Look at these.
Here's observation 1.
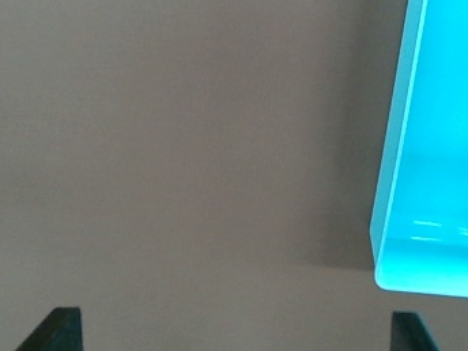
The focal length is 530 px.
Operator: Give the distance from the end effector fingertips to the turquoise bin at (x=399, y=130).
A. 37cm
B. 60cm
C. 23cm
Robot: A
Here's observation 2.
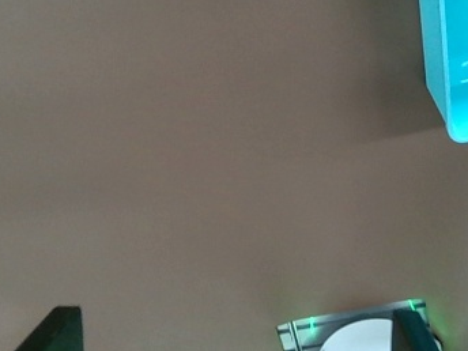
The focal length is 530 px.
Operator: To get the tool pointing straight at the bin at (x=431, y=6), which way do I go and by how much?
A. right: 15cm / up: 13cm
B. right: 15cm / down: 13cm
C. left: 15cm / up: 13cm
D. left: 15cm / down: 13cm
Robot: A
